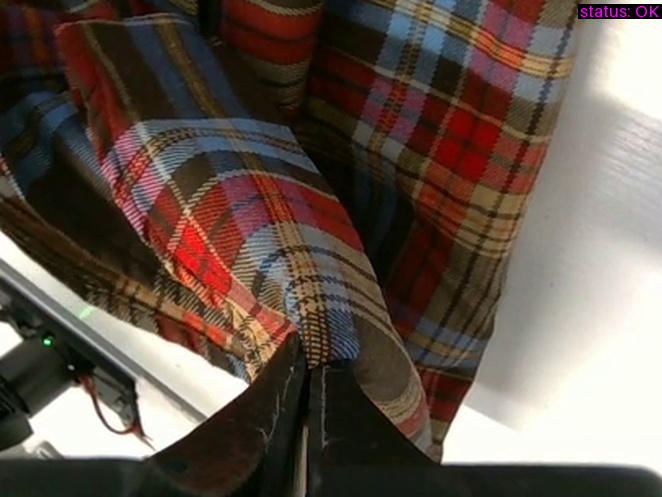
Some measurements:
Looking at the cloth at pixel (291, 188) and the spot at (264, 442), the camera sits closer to the spot at (264, 442).
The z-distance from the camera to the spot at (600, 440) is 25.5 cm.
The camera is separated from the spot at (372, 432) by 8.6 cm.
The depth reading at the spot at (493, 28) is 17.1 cm.
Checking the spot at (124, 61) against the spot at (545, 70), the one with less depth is the spot at (545, 70).
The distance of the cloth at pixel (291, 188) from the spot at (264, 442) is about 9.7 cm.
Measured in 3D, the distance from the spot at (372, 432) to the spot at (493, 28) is 12.5 cm.
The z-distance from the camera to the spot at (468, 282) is 21.9 cm.
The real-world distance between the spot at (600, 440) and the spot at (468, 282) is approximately 9.8 cm.
